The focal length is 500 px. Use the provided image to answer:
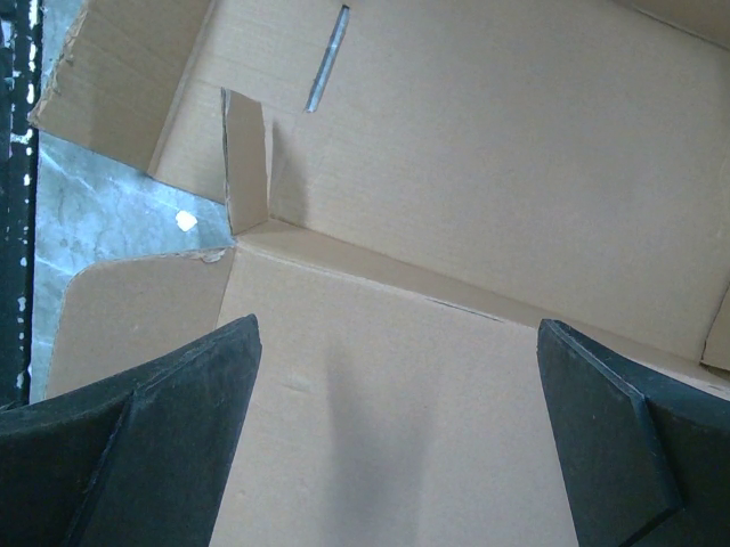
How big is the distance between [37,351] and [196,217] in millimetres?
103

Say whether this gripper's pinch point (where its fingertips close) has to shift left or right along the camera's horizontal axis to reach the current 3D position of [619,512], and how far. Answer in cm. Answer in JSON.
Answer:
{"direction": "right", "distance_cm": 3.6}

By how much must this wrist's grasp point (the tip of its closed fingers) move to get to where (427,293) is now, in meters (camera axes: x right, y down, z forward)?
(0.017, -0.009, 0.061)

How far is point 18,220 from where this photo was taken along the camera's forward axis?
0.864 ft

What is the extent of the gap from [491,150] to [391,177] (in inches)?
2.19

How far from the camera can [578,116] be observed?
26.1cm

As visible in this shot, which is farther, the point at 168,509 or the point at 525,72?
the point at 525,72

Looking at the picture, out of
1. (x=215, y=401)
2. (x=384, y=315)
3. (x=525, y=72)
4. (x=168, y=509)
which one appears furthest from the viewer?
(x=525, y=72)

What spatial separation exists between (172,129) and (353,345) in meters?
0.150

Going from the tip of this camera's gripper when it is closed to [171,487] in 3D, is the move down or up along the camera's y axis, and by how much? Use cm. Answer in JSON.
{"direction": "down", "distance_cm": 2.4}

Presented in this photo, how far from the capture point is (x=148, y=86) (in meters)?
0.247

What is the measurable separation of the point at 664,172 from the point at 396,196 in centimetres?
15.2

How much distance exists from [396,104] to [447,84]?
1.17 inches

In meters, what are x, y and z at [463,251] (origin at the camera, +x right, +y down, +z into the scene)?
(0.053, -0.012, 0.261)

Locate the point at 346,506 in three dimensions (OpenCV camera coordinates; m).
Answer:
(-0.008, 0.103, 0.220)

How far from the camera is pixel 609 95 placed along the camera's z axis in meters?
0.261

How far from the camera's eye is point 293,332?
20.8 centimetres

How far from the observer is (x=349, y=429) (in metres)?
0.214

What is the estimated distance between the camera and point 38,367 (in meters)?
0.264

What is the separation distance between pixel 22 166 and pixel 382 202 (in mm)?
180

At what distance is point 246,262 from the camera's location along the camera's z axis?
0.205 m

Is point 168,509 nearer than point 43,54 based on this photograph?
Yes

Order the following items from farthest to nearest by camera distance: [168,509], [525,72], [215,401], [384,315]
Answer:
1. [525,72]
2. [384,315]
3. [215,401]
4. [168,509]

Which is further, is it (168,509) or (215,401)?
(215,401)

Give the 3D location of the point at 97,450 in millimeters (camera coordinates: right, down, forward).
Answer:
(-40, 27, 79)

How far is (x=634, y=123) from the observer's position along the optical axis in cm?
26.1

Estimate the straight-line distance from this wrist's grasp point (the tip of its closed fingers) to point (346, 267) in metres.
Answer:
0.073
